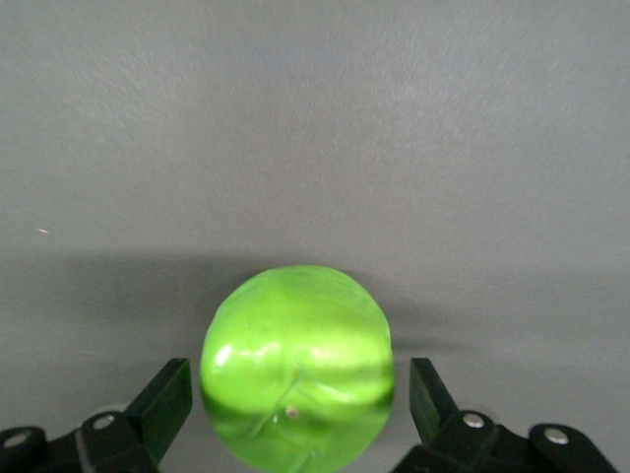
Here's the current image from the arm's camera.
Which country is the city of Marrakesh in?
Morocco

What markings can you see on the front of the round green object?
It has a small brownish spot and some bright, glossy reflections.

Range to the apple seen at (296, 380)? Reply in plain English.
Somewhere near 12.2 cm.

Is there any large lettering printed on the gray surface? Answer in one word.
No

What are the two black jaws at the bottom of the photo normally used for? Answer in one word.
Gripping

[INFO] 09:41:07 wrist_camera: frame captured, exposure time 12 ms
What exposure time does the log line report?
The log line reports an exposure time of 12 ms.

